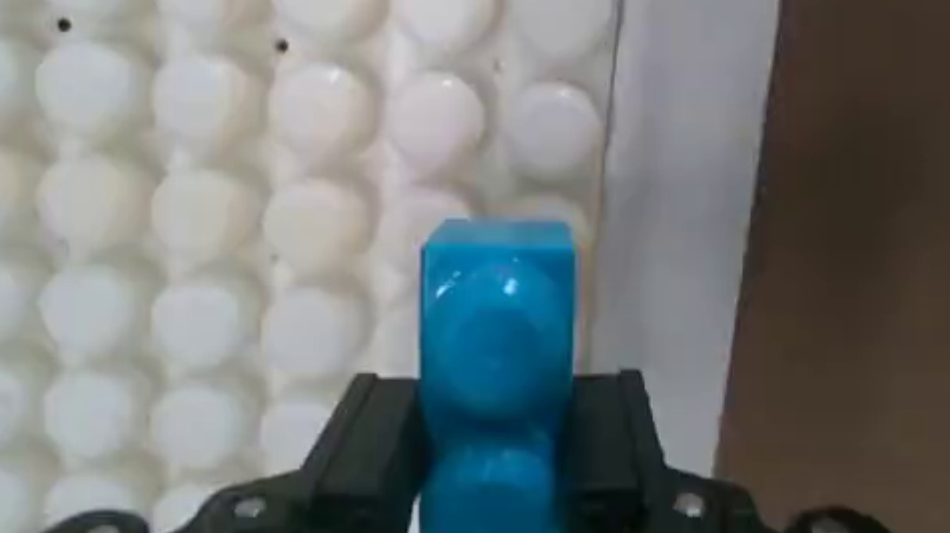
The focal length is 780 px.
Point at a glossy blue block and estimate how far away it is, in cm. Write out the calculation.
Location: (497, 278)
Opposite edges: (430, 429), (557, 429)
Size in pixels = 557 - 430 = 127 px
Physical size ≈ 2.2 cm
Depth = focal length × physical size / size in pixels = 780 × 2.2 / 127 = 13.5 cm
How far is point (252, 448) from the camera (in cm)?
22.8
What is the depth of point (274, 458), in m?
0.227
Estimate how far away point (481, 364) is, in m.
0.124
